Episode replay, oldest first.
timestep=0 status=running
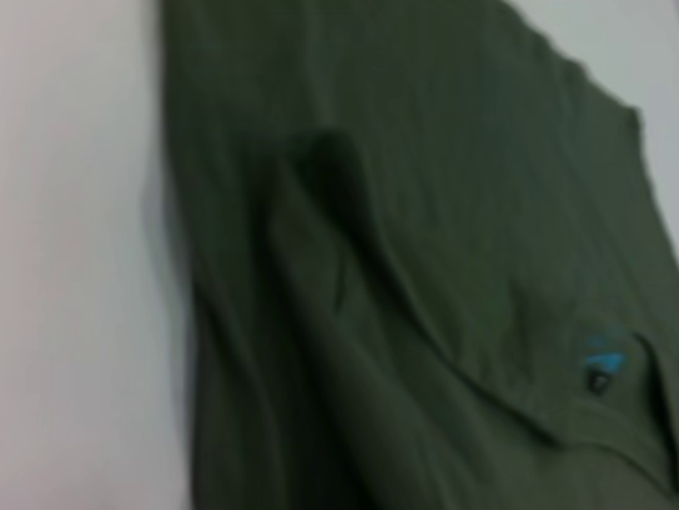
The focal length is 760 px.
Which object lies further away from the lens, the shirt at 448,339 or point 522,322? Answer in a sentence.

Between the shirt at 448,339 and point 522,322, the more distant from the lens is point 522,322.

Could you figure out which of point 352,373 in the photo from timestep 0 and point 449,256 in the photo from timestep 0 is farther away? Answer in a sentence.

When point 352,373 in the photo from timestep 0 and point 449,256 in the photo from timestep 0 are compared by camera distance, the farther is point 449,256 in the photo from timestep 0.

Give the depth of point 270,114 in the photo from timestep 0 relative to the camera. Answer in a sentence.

Measured from the camera, point 270,114 in the photo from timestep 0 is 29.3 centimetres away.

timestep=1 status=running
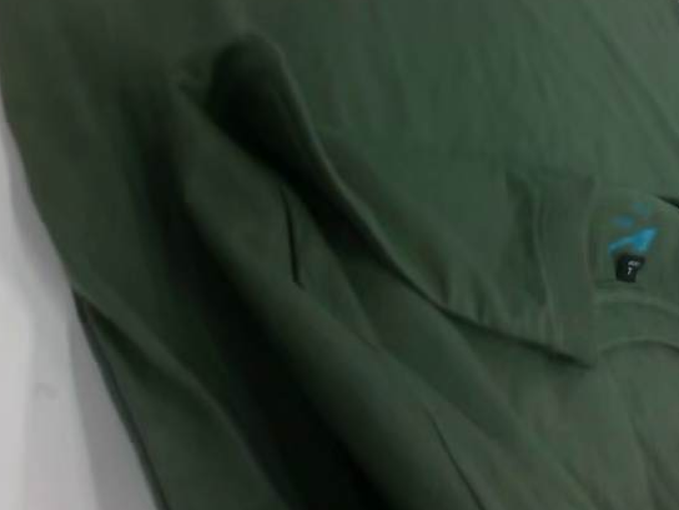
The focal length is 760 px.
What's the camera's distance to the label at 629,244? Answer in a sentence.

The distance between the lens and the label at 629,244 is 37.7 centimetres.

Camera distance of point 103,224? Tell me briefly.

Point 103,224 lies at roughly 19.7 centimetres from the camera.

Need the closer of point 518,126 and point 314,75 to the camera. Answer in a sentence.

Of point 518,126 and point 314,75, nearest the camera position is point 314,75.

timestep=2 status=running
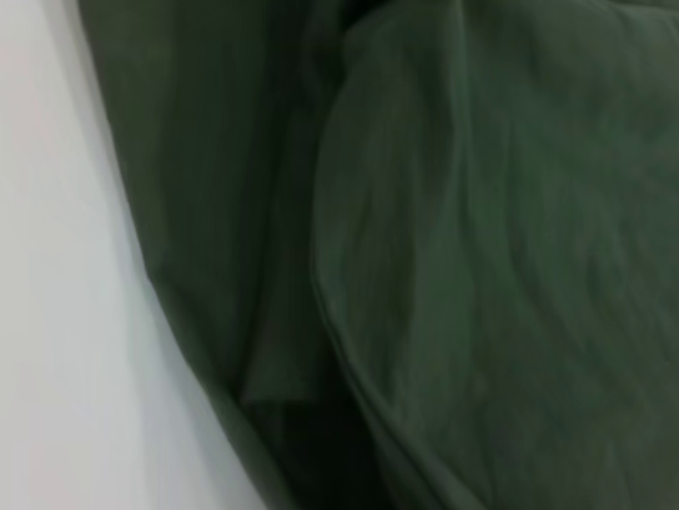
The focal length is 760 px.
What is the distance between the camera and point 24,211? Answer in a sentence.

From the look of it, point 24,211 is 17.4 centimetres from the camera.

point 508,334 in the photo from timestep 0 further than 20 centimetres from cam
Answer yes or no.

yes

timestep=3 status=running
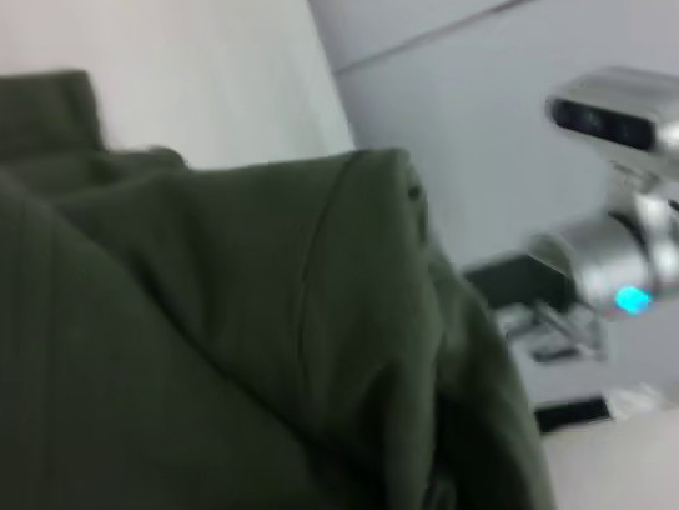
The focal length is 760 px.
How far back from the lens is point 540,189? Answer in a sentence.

From the viewpoint of this photo, point 540,189 is 73.6 centimetres away.

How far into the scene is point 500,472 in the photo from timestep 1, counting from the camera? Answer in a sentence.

Point 500,472 in the photo from timestep 1 appears at a camera distance of 25.8 centimetres.

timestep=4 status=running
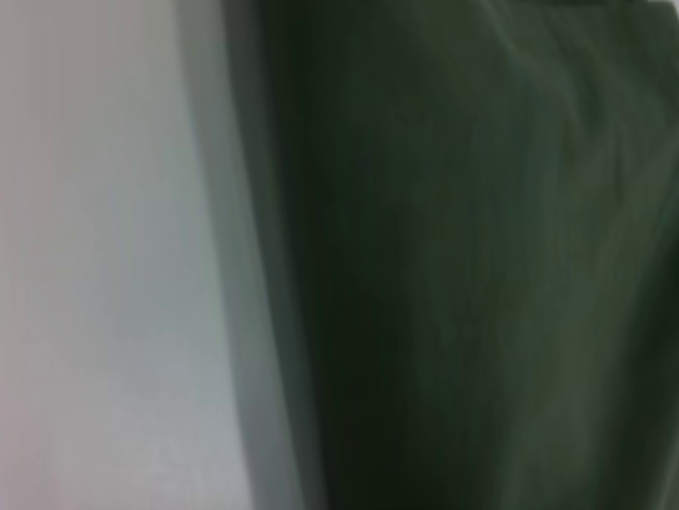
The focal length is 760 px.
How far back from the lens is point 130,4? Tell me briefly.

The distance from the camera to point 130,4 is 13.2 centimetres.

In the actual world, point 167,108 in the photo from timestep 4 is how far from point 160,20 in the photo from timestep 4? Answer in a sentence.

Point 167,108 in the photo from timestep 4 and point 160,20 in the photo from timestep 4 are 1.5 centimetres apart.

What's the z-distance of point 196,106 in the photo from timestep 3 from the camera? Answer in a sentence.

The distance from the camera to point 196,106 in the photo from timestep 3 is 48.1 centimetres.

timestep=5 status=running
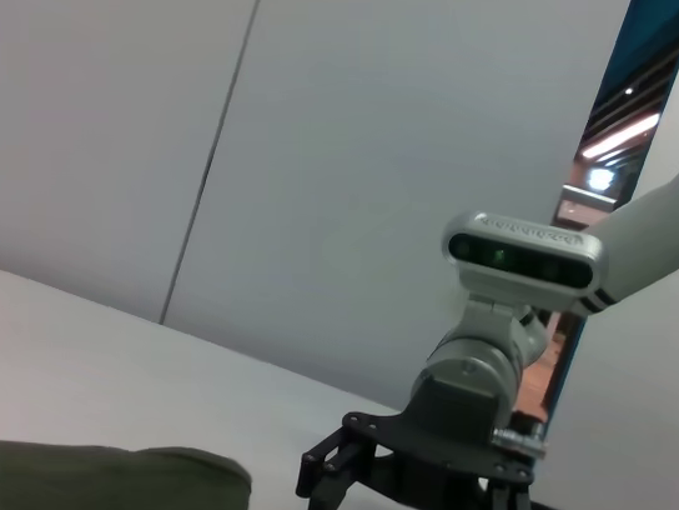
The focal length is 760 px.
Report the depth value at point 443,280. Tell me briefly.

The distance from the camera to point 443,280 is 84.2 centimetres.

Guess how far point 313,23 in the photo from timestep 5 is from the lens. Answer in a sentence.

The depth at point 313,23 in the photo from timestep 5 is 83.0 centimetres.

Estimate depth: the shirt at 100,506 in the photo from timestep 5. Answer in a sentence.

The camera is separated from the shirt at 100,506 in the photo from timestep 5 by 33.8 centimetres.

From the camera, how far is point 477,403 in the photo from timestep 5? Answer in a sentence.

The distance from the camera to point 477,403 in the photo from timestep 5 is 35.2 centimetres.

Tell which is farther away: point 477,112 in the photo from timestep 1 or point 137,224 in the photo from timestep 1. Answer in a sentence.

Measured from the camera, the farther of point 477,112 in the photo from timestep 1 and point 137,224 in the photo from timestep 1 is point 477,112 in the photo from timestep 1.

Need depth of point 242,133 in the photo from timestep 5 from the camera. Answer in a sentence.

The camera is separated from point 242,133 in the photo from timestep 5 by 85.1 centimetres.

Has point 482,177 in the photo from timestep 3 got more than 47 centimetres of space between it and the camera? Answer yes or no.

yes

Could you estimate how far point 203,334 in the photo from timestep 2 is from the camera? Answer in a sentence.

Relative to the camera, point 203,334 in the photo from timestep 2 sits at a depth of 19.1 centimetres.

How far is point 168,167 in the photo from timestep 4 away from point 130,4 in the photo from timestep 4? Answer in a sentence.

As the crow flies, point 168,167 in the photo from timestep 4 to point 130,4 in the photo from timestep 4 is 2.8 centimetres.

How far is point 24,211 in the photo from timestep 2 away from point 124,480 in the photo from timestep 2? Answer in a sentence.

Measured in 3D, the distance from point 24,211 in the photo from timestep 2 to point 124,480 in the photo from timestep 2 is 6.5 centimetres.

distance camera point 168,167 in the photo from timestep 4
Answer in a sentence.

Point 168,167 in the photo from timestep 4 has a depth from the camera of 13.9 centimetres.

